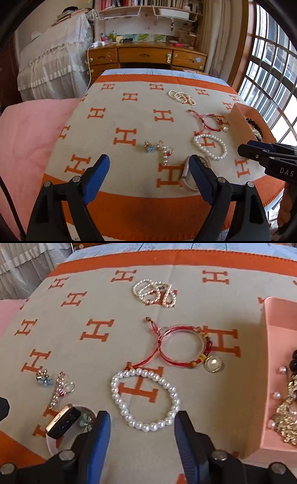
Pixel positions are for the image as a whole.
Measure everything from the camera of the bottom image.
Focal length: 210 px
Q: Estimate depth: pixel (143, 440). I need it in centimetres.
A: 18.5 centimetres
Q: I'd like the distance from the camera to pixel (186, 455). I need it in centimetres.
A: 8.7 centimetres
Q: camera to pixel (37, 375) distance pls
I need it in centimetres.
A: 24.2 centimetres
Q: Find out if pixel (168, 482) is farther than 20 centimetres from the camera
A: nope
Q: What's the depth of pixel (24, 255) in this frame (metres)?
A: 1.072 metres
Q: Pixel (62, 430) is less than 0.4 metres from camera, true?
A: yep
